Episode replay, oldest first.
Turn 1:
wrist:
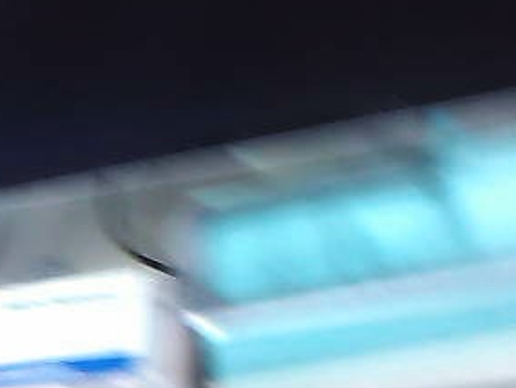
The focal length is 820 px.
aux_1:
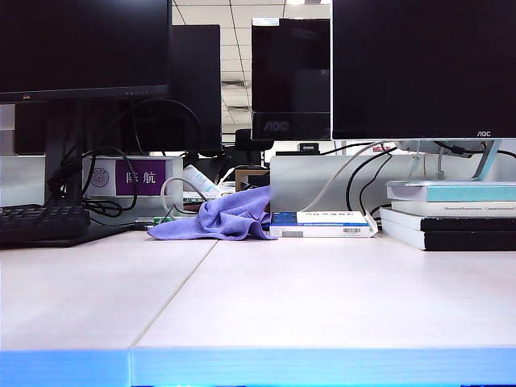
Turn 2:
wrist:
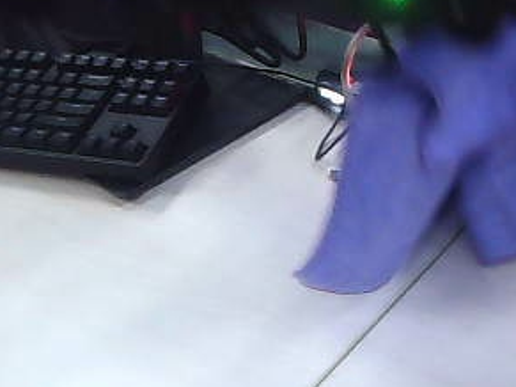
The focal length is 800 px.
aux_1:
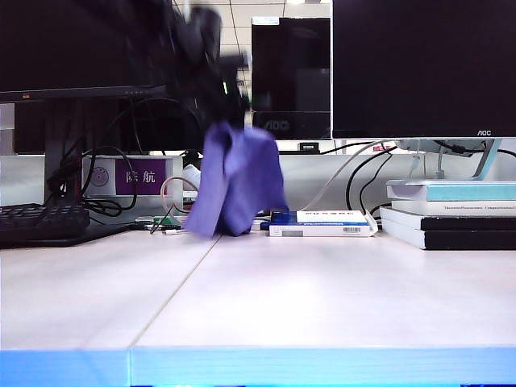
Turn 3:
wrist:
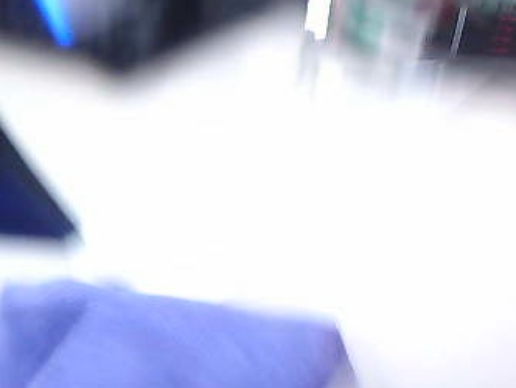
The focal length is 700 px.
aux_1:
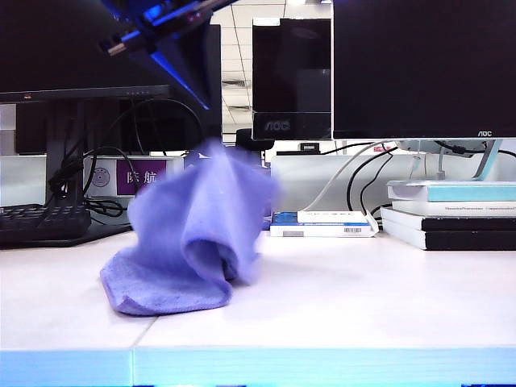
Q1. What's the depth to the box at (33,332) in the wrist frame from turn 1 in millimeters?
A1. 614 mm.

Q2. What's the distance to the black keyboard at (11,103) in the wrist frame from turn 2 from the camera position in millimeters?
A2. 706 mm.

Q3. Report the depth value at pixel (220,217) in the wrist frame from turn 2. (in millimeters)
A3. 625 mm.

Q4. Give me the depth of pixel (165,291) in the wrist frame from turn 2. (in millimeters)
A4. 564 mm.

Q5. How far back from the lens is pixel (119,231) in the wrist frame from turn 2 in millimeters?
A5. 621 mm.

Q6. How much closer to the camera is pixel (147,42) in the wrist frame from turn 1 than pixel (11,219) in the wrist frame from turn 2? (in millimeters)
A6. 227 mm.

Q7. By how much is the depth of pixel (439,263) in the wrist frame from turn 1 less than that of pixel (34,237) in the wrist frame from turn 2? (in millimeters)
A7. 132 mm.

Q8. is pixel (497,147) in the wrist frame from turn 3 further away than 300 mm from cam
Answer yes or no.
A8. Yes.

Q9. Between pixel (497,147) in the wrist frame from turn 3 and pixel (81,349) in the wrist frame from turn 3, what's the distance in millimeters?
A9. 361 mm.

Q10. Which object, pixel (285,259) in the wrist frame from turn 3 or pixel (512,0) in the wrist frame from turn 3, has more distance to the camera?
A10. Pixel (512,0) in the wrist frame from turn 3.

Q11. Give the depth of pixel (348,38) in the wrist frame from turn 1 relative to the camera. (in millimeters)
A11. 438 mm.

